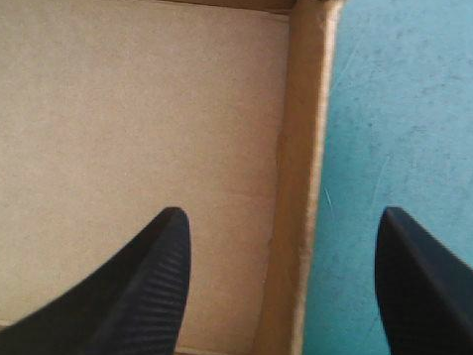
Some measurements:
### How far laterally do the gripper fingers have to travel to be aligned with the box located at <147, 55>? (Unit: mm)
66 mm left

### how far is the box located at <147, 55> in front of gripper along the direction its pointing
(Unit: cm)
13.8 cm

